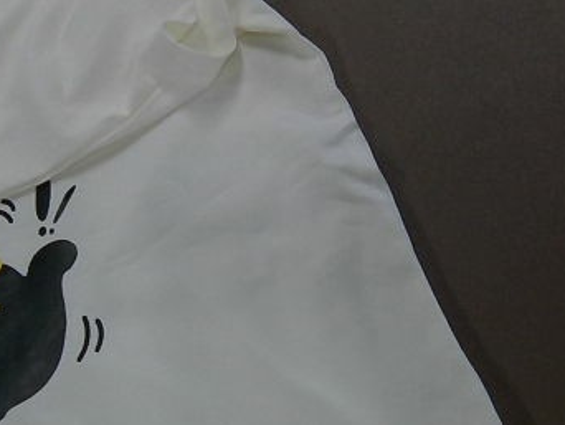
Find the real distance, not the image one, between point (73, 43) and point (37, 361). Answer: approximately 0.165 m
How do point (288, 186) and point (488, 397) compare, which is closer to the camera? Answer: point (488, 397)
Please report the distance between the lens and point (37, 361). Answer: approximately 0.370 m
